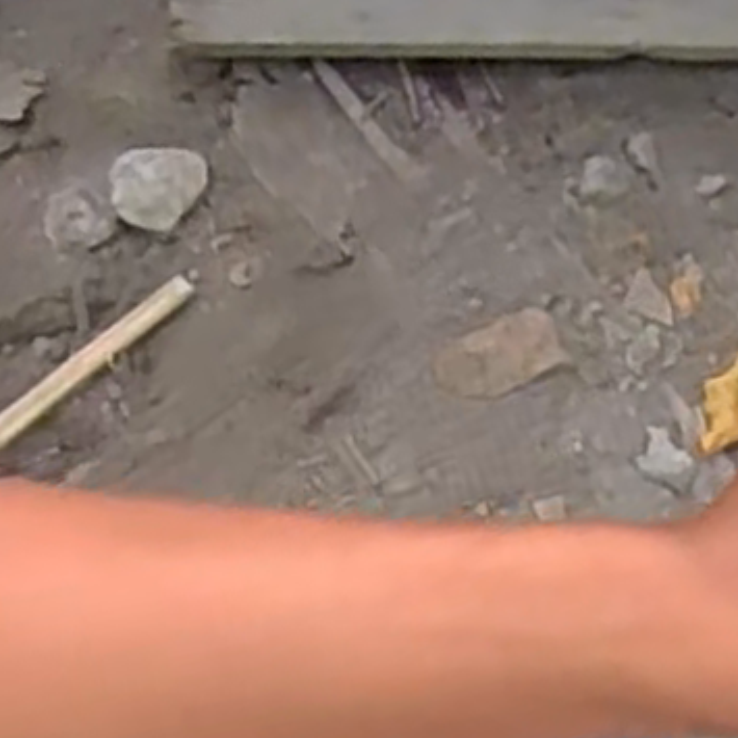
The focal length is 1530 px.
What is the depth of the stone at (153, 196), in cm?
101.9
